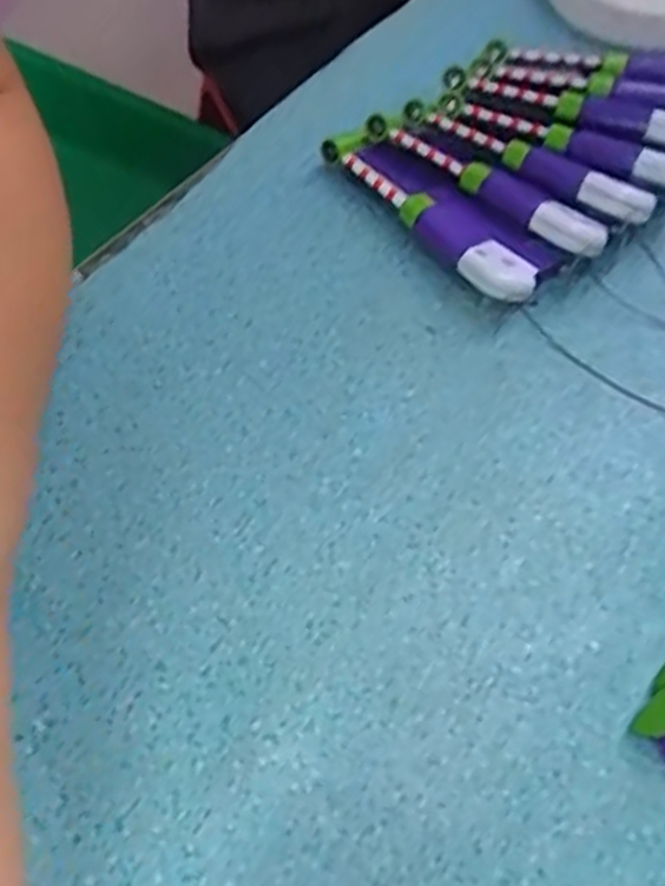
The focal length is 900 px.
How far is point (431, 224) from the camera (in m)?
0.379
